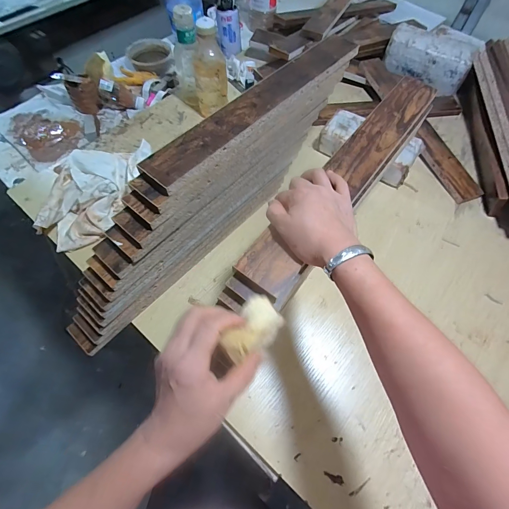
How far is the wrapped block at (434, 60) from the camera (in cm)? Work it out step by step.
Endpoints: (392, 33), (468, 72)
True size ≈ 22.9 cm
Size in the image = √((468 − 392)² + (72 − 33)²) = 85 px
Focal length ≈ 300 px
Distance from the camera = focal length × true size / size in the image = 300 × 22.9 / 85 = 80.8 cm
